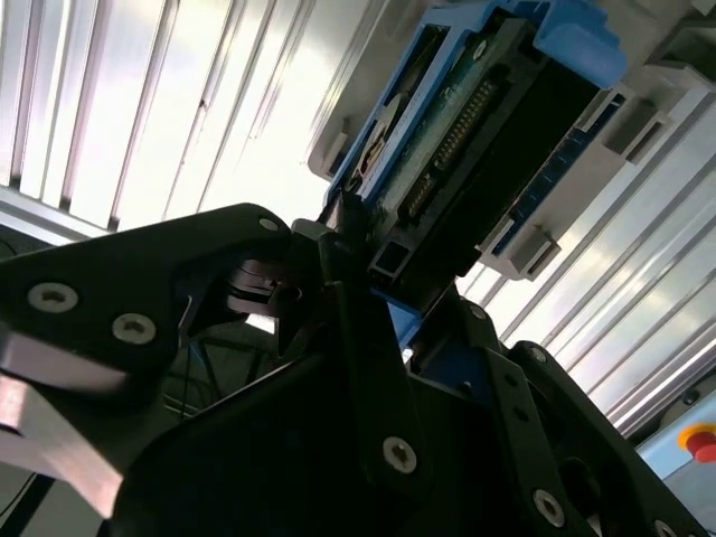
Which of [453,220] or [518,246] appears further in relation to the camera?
[518,246]

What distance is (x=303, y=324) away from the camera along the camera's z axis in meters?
0.10

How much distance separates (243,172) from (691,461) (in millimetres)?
519

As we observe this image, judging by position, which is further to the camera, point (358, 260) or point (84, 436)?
point (358, 260)

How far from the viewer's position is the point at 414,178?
0.373ft

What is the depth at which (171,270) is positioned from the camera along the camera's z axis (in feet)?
0.27

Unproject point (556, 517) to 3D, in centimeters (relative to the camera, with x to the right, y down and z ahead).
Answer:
(3.1, 3.8, 6.7)

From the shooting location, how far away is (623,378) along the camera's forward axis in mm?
446

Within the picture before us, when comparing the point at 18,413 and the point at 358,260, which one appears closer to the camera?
the point at 18,413

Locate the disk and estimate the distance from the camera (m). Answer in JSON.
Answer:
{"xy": [470, 145], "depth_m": 0.103}

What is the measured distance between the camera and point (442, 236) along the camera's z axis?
11.0 cm

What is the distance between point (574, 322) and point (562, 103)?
0.37 m

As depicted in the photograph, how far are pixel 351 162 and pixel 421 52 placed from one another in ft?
0.18

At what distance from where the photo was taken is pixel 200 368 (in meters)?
1.51

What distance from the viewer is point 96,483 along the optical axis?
6.1 cm

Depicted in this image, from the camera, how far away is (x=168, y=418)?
68 mm

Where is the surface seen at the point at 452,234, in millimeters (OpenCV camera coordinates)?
(24, -8, 110)
